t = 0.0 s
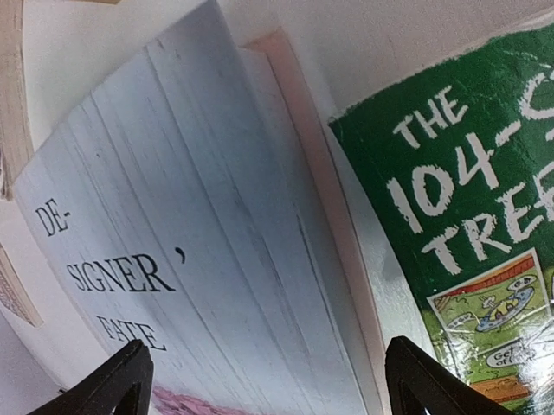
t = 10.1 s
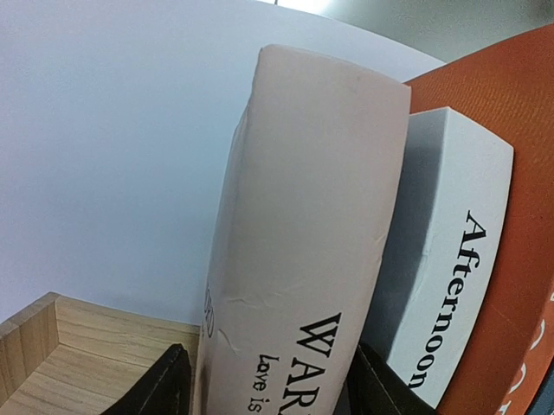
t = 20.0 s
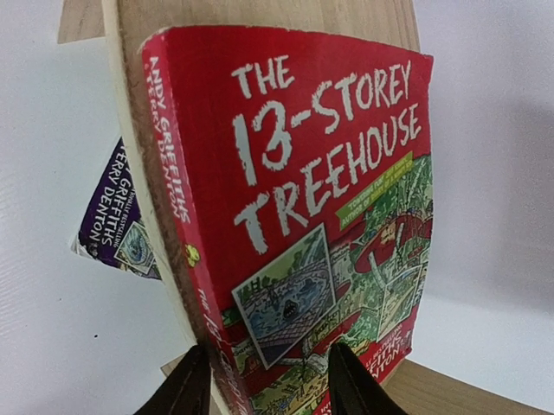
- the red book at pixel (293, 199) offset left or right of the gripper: 0.7 centimeters to the right.
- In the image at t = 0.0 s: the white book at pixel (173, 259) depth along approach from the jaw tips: 0.9 centimeters.
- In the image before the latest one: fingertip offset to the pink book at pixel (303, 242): 0.8 centimeters to the right, 5.2 centimeters up and 0.5 centimeters back.
